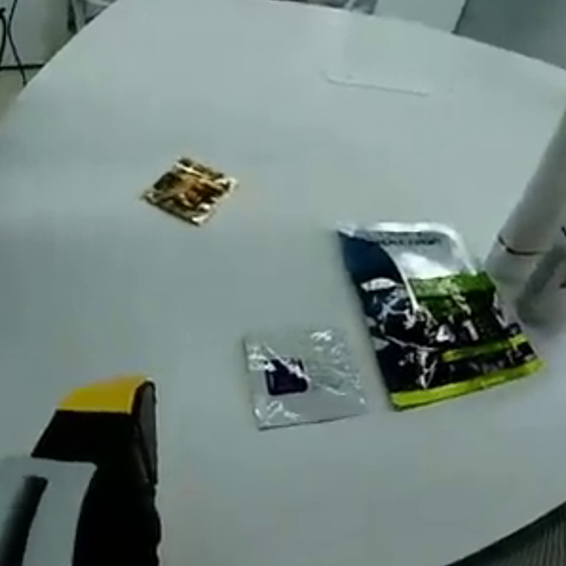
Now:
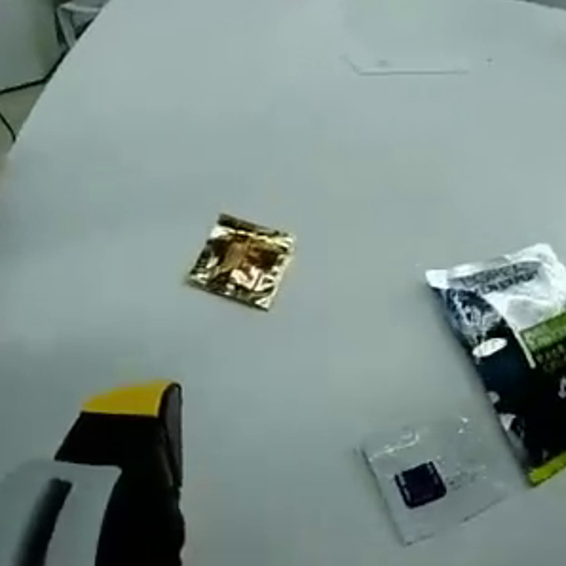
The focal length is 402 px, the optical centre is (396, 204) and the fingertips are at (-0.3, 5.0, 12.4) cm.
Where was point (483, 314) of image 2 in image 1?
[378, 259]
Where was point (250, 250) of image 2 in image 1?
[197, 184]
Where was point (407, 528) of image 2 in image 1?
[265, 413]
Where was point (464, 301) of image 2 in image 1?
[363, 247]
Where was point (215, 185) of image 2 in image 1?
[183, 138]
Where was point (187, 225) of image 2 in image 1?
[151, 161]
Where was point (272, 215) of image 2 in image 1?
[223, 164]
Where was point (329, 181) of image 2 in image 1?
[277, 149]
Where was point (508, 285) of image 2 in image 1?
[408, 244]
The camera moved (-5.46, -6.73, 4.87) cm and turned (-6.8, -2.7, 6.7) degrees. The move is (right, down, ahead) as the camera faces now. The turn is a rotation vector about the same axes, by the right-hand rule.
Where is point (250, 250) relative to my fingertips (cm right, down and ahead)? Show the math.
Same point in image 1: (197, 184)
Lens distortion: large, but it has little effect on this depth
Corrected for the turn = (197, 184) rotated by (6.8, 2.7, -6.7) degrees = (215, 159)
Shift in y = 159 - 250 = -91 px
Pixels from centre = 159 - 204 = -45 px
Depth = (focal length * move down - pixels from centre * move ahead) / shift = (402 * (-6.73) - (-45) * 4.87) / (-91) = (-2705.46 - (-219.15)) / (-91) = -2486.31 / (-91) = 27.3 cm
Right of the camera ~ -10.5 cm
Down from the camera ~ 3.3 cm
From the fingertips = (right, down, depth) - fingertips = (-10.5, 3.3, 27.3) - (-0.3, 5.0, 12.4) = (-10.2, -1.7, 14.9) cm
If I closed now, would that point be between the fingertips? no
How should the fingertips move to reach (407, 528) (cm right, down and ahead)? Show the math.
Same point in image 1: (265, 413)
Lens distortion: too large to triangulate
Depth by eye ~ 15.6 cm
Right of the camera ~ 0.5 cm
Down from the camera ~ 16.6 cm
From the fingertips = (right, down, depth) - fingertips = (0.5, 16.6, 15.6) - (-0.3, 5.0, 12.4) = (0.8, 11.6, 3.2) cm
If I closed now, would that point be between the fingertips? no
